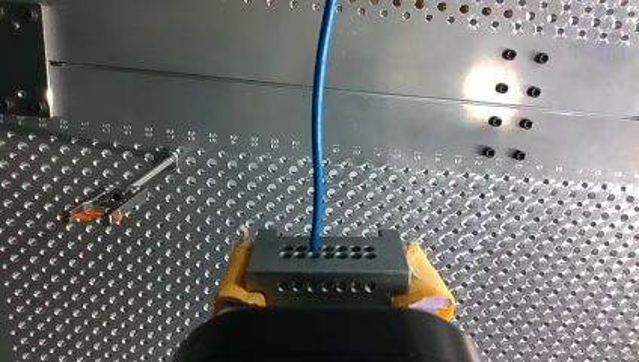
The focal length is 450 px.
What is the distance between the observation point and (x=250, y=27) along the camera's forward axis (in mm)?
407

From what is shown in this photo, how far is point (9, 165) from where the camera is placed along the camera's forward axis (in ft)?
1.45

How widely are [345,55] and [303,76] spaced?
4.3 cm

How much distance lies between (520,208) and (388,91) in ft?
0.60

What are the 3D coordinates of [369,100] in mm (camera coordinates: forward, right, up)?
(426, 46, 88)

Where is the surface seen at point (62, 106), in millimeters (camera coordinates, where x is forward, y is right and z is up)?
(426, -242, 82)

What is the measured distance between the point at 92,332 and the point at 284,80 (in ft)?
1.13

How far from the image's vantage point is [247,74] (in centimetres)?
41.9

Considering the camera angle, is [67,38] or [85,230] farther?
[85,230]

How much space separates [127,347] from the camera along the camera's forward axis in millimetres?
505

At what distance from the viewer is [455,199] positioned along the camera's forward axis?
0.46 meters

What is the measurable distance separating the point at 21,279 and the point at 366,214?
0.37 metres

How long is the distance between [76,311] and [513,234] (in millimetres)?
473

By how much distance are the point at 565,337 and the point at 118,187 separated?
48.3 centimetres

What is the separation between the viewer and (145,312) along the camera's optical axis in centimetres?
49.3

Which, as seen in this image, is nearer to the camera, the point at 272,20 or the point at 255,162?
the point at 272,20

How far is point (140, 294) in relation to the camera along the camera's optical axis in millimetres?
488

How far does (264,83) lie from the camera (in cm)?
42.4

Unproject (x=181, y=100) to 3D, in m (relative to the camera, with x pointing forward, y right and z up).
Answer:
(0.425, -0.131, 0.087)

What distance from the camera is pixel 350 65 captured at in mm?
417
